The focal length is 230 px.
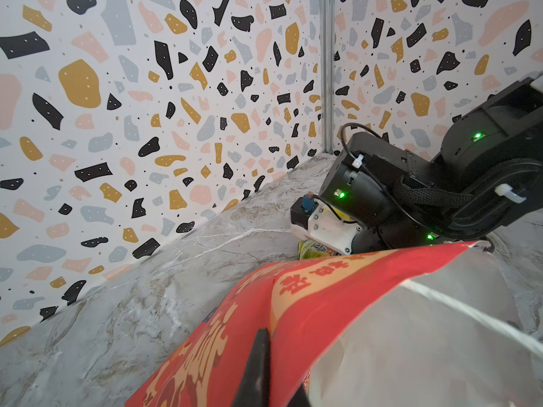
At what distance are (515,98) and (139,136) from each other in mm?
537

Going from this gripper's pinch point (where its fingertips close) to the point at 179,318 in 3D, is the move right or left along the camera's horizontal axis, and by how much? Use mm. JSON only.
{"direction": "left", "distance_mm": 157}

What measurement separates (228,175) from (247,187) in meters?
0.076

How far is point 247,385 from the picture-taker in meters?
0.068

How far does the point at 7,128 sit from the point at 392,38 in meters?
0.792

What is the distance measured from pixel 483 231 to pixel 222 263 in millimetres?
406

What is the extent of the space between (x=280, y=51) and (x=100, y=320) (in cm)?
68.8

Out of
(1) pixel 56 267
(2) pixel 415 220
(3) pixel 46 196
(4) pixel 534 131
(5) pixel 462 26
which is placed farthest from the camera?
(5) pixel 462 26

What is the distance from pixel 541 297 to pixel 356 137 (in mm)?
401

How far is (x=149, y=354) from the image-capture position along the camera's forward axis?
1.113 feet

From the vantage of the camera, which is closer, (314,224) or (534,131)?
(534,131)

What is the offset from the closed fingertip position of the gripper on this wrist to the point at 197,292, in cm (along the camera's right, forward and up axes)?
(-13.8, 32.4, -10.0)

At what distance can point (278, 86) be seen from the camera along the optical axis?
2.110 ft

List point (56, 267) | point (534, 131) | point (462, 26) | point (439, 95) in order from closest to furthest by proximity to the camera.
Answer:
point (534, 131), point (56, 267), point (462, 26), point (439, 95)

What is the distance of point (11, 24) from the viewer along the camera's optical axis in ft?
1.069

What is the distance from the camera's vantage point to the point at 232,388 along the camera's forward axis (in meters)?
0.094

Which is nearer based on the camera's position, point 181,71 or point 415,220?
point 415,220

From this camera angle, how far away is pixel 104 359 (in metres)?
0.344

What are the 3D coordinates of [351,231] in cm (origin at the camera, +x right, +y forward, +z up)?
(10.2, 28.8, -3.5)

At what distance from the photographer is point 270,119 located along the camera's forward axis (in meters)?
0.661

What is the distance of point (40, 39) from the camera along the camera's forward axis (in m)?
0.347

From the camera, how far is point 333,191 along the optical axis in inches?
8.00

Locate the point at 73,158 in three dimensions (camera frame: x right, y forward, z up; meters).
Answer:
(-0.350, 0.411, 0.075)

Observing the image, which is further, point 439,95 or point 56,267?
point 439,95

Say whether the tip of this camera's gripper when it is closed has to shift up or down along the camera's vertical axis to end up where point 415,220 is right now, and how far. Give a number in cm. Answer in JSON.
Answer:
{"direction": "up", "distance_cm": 4.0}

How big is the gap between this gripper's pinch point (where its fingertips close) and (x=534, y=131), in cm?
18.9

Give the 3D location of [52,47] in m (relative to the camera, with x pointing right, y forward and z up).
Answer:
(-0.328, 0.356, 0.219)
